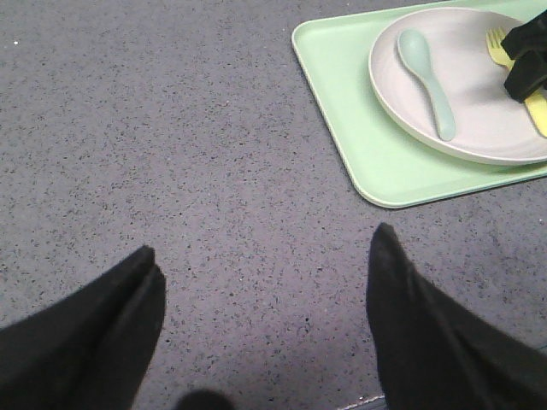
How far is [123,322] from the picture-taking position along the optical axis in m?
0.08

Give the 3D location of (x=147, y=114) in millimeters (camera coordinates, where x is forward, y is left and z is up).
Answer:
(426, 129, 72)

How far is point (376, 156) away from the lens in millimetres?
399

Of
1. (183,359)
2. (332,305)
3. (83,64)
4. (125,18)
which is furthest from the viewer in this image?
(125,18)

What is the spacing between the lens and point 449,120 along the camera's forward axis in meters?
0.41

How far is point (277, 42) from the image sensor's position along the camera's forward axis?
49.6 centimetres

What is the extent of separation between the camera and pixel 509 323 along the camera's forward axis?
12.33 inches

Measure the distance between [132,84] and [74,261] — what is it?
204 mm

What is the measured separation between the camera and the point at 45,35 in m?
0.50

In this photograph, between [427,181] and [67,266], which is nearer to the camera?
[67,266]

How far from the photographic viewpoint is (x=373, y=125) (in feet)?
1.38

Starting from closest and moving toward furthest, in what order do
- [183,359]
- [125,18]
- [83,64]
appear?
[183,359] < [83,64] < [125,18]

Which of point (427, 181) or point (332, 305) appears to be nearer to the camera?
point (332, 305)

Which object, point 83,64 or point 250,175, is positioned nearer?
point 250,175

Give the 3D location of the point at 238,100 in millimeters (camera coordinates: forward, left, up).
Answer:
(440, 37, 90)

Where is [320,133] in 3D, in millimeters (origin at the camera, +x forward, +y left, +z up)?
(416, -46, 52)

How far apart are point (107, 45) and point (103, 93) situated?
80 mm

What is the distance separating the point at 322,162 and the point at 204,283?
0.512 ft

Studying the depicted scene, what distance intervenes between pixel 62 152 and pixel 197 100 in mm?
138

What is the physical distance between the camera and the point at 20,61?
46.9 cm

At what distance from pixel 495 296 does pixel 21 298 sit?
359 mm

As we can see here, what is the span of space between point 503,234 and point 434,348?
1.059ft

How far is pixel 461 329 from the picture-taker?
75mm
